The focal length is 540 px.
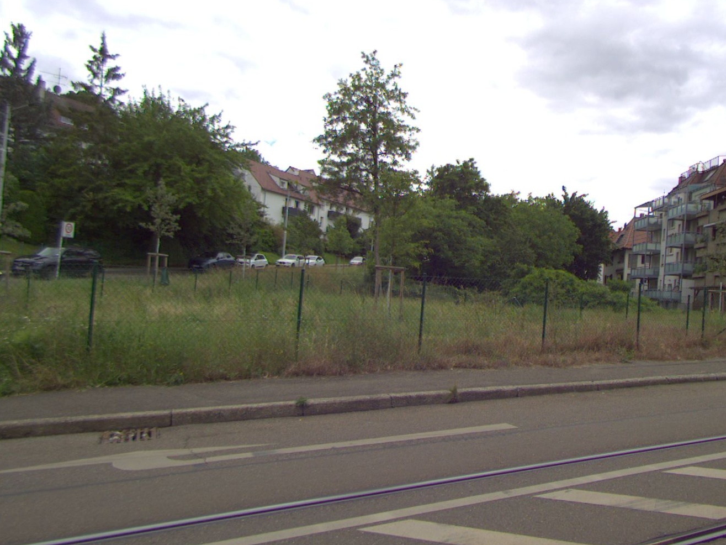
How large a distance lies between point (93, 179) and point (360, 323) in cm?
3383

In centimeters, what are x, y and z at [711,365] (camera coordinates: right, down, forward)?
(661, 168, 959)

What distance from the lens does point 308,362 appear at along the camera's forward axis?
8.45 metres

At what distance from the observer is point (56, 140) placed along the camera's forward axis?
42788mm

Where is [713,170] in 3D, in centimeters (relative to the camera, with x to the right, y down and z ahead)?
(3694, -1039, 5359)

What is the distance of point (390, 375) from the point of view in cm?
803

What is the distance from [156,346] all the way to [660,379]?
25.9 ft

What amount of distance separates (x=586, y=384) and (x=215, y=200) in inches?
1354

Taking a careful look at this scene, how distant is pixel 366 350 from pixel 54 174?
33.6m

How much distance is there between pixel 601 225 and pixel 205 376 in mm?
71919

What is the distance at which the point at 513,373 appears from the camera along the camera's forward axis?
8.32 m

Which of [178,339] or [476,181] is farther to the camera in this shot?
[476,181]

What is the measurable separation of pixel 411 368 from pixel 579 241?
67989 mm

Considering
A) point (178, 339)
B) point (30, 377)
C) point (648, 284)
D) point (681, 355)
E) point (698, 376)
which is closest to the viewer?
point (30, 377)

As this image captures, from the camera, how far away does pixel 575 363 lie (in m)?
9.46

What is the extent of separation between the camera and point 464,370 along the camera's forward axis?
27.6ft

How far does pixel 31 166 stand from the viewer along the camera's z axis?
43978 mm

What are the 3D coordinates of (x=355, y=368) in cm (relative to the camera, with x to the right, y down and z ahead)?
(-10, 143, 846)

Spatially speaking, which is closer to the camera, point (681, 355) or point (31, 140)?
point (681, 355)

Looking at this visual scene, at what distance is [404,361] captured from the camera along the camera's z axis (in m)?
8.94

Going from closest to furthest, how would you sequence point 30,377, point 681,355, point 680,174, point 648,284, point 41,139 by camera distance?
point 30,377, point 681,355, point 41,139, point 648,284, point 680,174

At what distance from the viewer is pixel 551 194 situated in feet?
234
